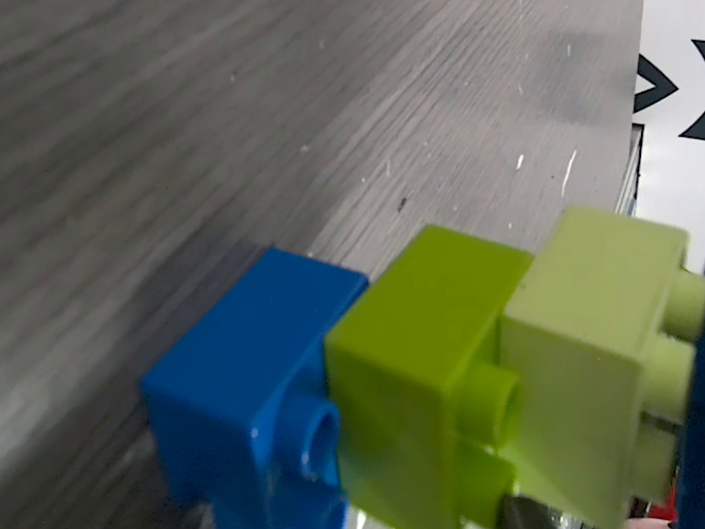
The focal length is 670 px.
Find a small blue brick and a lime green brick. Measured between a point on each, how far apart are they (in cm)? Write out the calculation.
Small blue brick: at (241, 410), depth ≈ 7.5 cm
Lime green brick: at (421, 385), depth ≈ 7.7 cm
Difference across the image ≈ 2.1 cm
Depth difference = 7.7 − 7.5 = 0.2 cm
Straight-line distance = √(difference across the image² + depth difference²) = √(2.1² + 0.2²) = 2.1 cm
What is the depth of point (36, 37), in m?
0.061
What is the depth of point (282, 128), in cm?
9.9
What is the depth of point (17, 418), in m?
0.066
